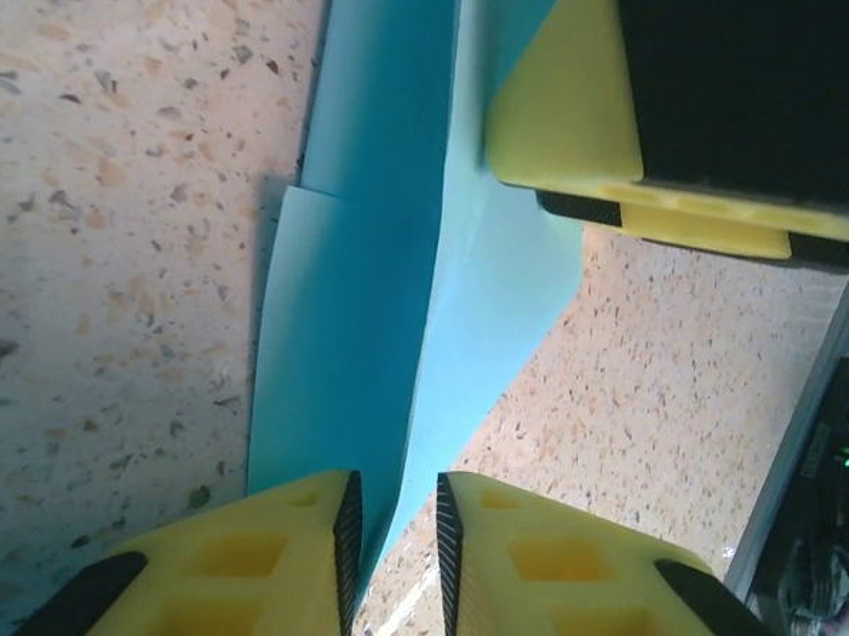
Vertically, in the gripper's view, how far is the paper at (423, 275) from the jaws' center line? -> up: 2.4 cm
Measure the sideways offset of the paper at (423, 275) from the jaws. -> right: 0.4 cm
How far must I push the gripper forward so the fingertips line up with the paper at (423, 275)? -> approximately 3.6 cm
